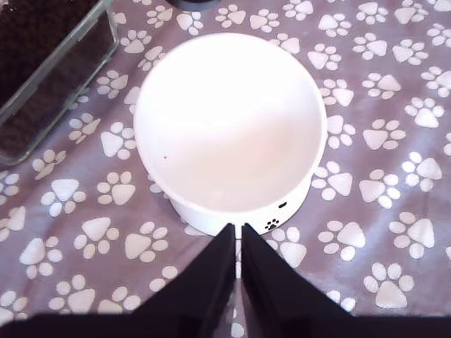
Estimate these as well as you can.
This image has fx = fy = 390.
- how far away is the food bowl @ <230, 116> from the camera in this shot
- 30.5 cm
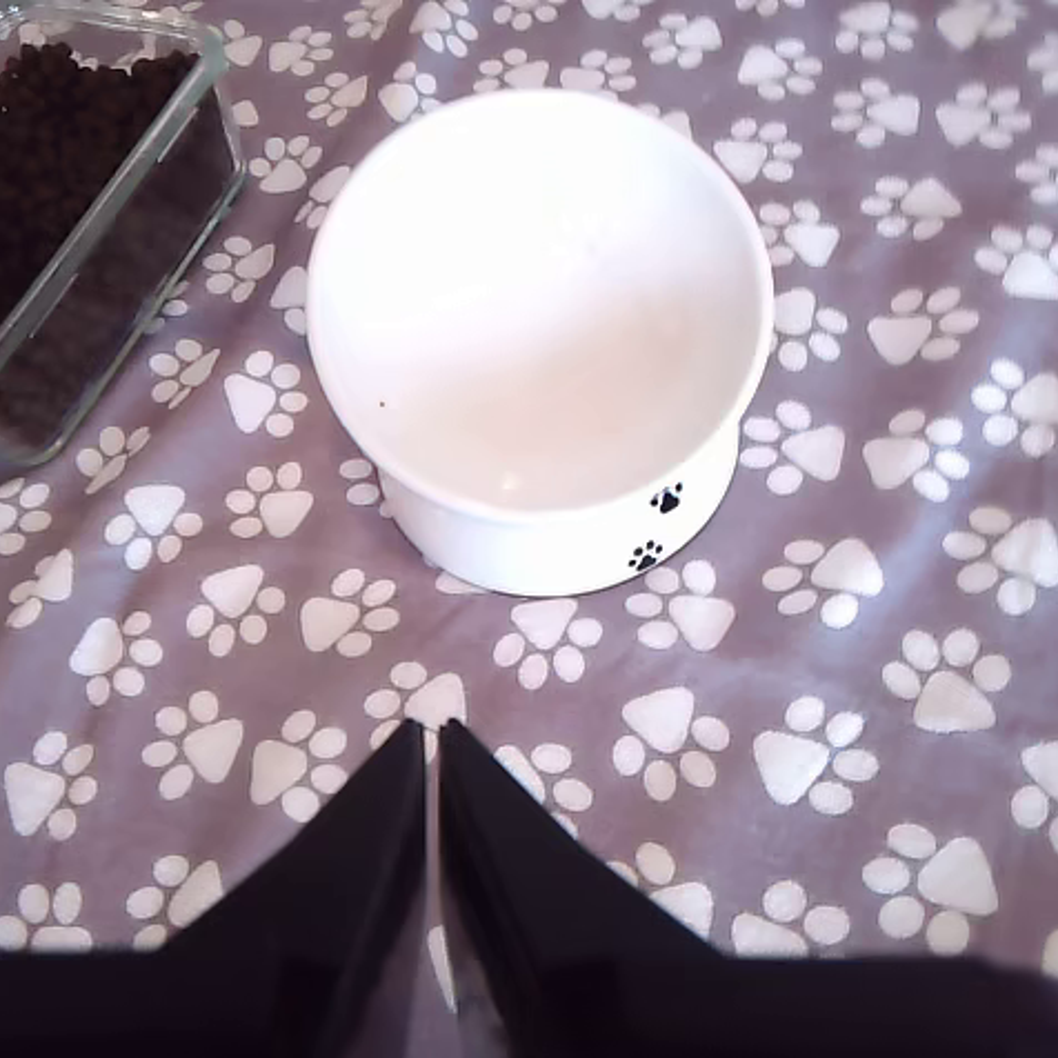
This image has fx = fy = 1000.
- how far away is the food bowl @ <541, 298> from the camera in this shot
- 32.2 cm
